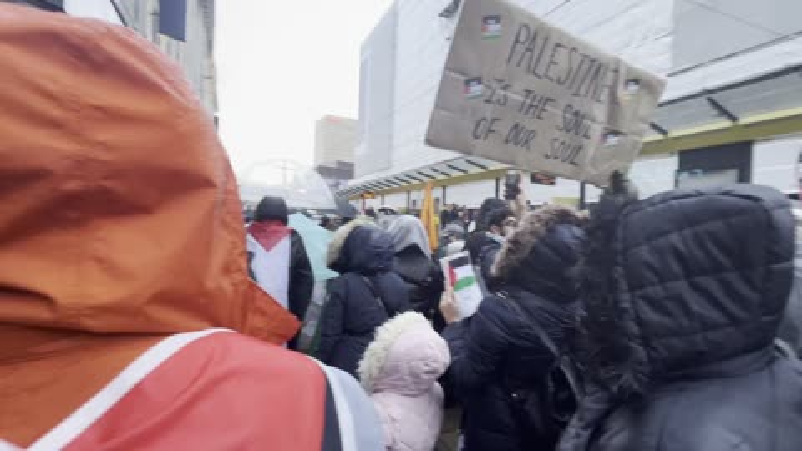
- How far does the fur-trimmed hood seen at x=543, y=253 lie from the point of view of this shot? Give it in inches. A rough figure will do.
- In this image, the depth of the fur-trimmed hood seen at x=543, y=253 is roughly 71 inches.
- How far does pixel x=7, y=388 lie from the point of view of this shot? Give it in inches. A rough figure will do.
- In this image, the depth of pixel x=7, y=388 is roughly 30 inches.
- How far does the white fur hood seen at x=405, y=356 lie from the point of view of this shot? Give it in inches. A rough figure will do.
- In this image, the depth of the white fur hood seen at x=405, y=356 is roughly 68 inches.
- How far does pixel x=702, y=246 lie from the point of view of this shot? Give it in inches. A rough figure will do.
- In this image, the depth of pixel x=702, y=246 is roughly 46 inches.
- How far does pixel x=67, y=129 lie from the point of view of this shot? Give it in inches. A rough figure will do.
- In this image, the depth of pixel x=67, y=129 is roughly 30 inches.
